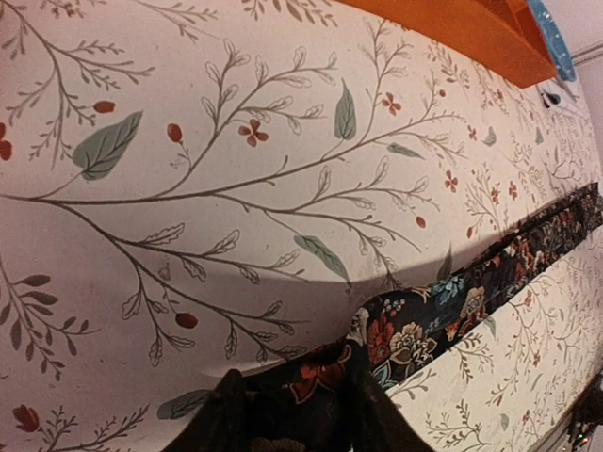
The spot at (250, 56) and the spot at (164, 170): which one is nearer to the camera? Use a full sentence. -> Between the spot at (164, 170) and the spot at (250, 56), the nearer to the camera turns out to be the spot at (164, 170).
does the spot at (380, 229) sit further than 40 cm away from the lens -> No
In this image, which is closer: the spot at (220, 163) or the spot at (428, 260)? Use a full sentence. -> Comparing how far the spot at (220, 163) and the spot at (428, 260) are from the camera, the nearer is the spot at (220, 163).
What's the camera's distance to the spot at (434, 199)? Use a full sentence. -> The distance from the camera to the spot at (434, 199) is 17.7 cm.
Report the depth value at the spot at (494, 284). Use a full sentence. -> Looking through the camera, the spot at (494, 284) is about 17.6 cm away.
